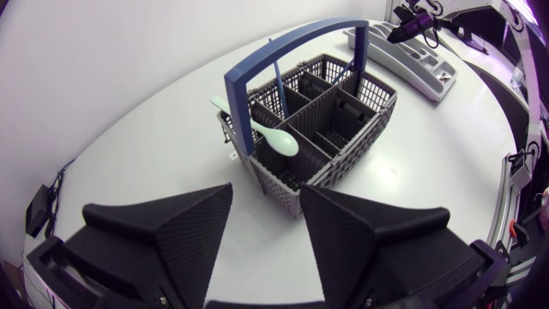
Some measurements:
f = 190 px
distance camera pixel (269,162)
Pixel (269,162) has a depth from the camera of 25.2 cm.
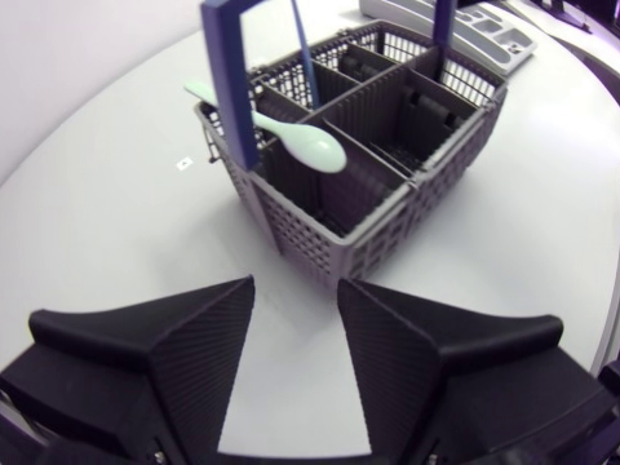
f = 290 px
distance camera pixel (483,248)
Pixel (483,248) has a depth from the camera of 24.6 cm.
